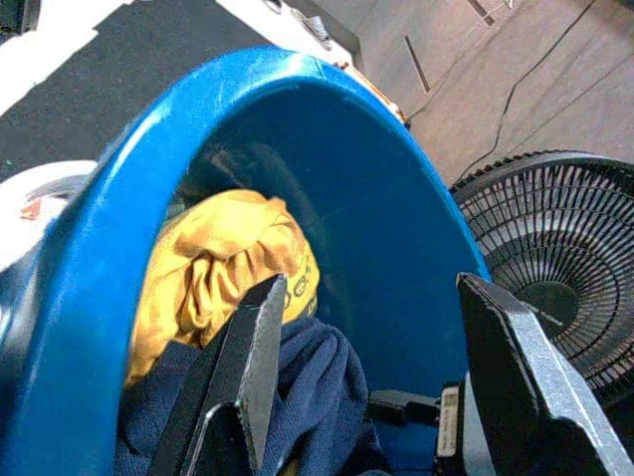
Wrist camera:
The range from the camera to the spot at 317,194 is 11 inches.
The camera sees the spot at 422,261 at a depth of 12 inches.
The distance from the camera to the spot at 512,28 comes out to 41 inches.
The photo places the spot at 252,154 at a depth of 9 inches.
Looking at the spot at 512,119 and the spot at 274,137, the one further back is the spot at 512,119.
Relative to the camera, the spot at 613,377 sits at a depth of 18 inches.
